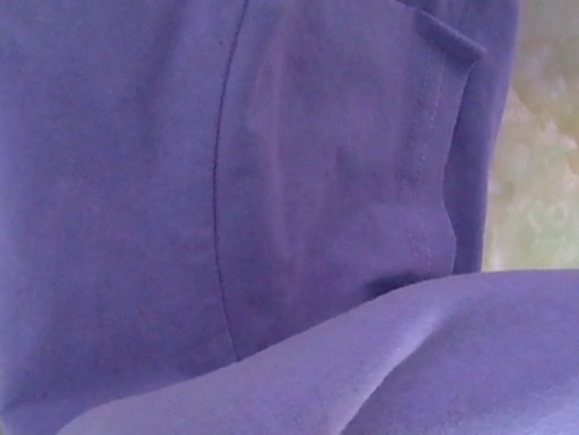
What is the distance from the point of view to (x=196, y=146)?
0.176 meters

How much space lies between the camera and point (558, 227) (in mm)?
344

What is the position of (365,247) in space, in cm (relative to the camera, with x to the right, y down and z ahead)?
(2.8, 1.1, 22.4)

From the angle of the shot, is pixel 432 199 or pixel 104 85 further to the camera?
pixel 432 199

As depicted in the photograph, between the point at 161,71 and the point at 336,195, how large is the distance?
0.078m

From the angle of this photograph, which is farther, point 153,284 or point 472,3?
point 472,3

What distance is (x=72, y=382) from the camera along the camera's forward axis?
16.6cm

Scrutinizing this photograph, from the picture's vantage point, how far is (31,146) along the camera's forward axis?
0.153 metres

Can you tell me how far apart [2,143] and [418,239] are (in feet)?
0.504

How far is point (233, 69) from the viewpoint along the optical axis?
0.177 metres

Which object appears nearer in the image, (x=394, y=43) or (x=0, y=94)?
(x=0, y=94)

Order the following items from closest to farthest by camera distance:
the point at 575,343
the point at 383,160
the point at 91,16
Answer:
the point at 575,343, the point at 91,16, the point at 383,160

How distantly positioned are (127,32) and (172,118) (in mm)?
25

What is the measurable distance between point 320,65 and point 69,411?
0.134 m

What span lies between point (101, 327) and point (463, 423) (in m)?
0.104

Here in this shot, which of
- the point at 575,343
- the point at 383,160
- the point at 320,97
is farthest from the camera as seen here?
the point at 383,160

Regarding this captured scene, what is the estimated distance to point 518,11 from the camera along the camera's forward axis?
9.95 inches

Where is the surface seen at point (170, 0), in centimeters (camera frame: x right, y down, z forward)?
(-3.2, -5.8, 16.7)

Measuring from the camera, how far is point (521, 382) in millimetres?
125

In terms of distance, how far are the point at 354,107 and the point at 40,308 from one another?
0.125 m

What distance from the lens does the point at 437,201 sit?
247 mm

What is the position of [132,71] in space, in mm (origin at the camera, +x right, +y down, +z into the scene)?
(-43, -39, 165)

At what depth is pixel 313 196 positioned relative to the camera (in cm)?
20.8
